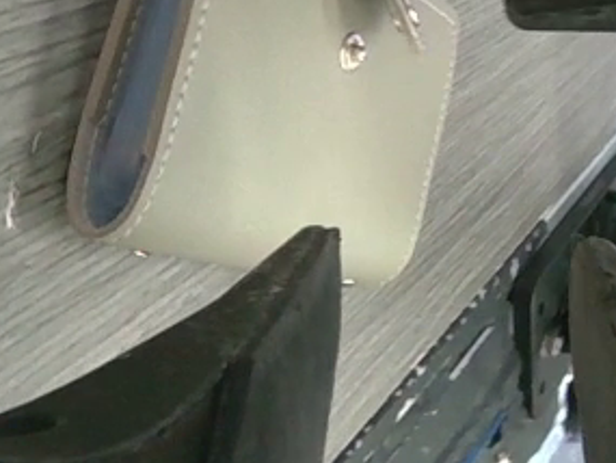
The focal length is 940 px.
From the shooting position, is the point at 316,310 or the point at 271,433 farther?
the point at 316,310

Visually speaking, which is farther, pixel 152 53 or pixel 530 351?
pixel 530 351

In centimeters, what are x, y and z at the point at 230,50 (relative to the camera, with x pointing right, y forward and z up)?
(-1.4, 17.2, 3.3)

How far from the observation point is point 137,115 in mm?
168

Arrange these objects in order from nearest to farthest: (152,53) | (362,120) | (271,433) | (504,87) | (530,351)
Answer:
(271,433) < (152,53) < (362,120) < (504,87) < (530,351)

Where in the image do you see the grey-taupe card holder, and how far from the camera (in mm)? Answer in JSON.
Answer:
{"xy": [273, 78], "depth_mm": 184}

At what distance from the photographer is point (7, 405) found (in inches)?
6.87

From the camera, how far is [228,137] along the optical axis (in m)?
0.178

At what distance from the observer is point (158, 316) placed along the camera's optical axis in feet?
0.666

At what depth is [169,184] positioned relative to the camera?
168 millimetres

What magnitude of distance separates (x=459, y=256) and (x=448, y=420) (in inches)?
2.41

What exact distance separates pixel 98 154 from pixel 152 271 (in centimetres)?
3.5

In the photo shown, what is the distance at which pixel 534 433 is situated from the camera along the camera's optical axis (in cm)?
41.8

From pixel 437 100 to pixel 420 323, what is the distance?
0.097 m

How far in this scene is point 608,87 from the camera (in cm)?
46.3

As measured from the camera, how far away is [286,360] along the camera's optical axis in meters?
0.105

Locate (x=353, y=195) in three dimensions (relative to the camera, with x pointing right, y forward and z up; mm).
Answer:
(11, 218, 8)

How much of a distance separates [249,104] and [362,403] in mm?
133
